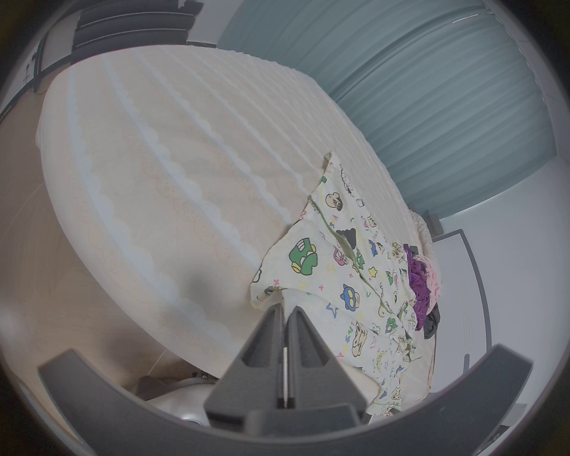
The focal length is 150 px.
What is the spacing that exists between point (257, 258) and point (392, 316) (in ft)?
1.144

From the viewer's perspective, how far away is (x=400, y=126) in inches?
39.41

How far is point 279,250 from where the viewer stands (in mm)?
172

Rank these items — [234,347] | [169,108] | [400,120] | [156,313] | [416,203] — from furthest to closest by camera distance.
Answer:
[416,203] > [400,120] > [169,108] > [234,347] > [156,313]

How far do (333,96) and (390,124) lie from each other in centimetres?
56.7

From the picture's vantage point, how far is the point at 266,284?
0.485 ft

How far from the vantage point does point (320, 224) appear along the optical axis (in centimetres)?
23.8

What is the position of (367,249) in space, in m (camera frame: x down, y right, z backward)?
(0.045, 0.177, -0.304)

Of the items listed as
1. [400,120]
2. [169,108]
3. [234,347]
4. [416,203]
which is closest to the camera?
[234,347]

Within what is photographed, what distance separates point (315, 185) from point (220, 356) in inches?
11.11

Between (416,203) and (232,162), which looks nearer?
(232,162)

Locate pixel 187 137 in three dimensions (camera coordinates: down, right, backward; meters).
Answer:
(-0.111, -0.118, -0.152)

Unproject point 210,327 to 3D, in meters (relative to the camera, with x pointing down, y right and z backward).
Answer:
(0.085, -0.063, -0.110)

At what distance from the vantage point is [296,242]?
185 millimetres

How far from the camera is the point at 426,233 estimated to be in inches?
40.21

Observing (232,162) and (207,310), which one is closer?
(207,310)

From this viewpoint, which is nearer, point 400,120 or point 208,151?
point 208,151

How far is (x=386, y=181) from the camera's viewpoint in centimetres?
84.6

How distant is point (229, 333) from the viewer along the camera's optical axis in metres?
0.116

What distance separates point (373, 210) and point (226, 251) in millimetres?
473

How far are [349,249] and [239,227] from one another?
19.1cm

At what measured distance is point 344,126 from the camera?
693 millimetres
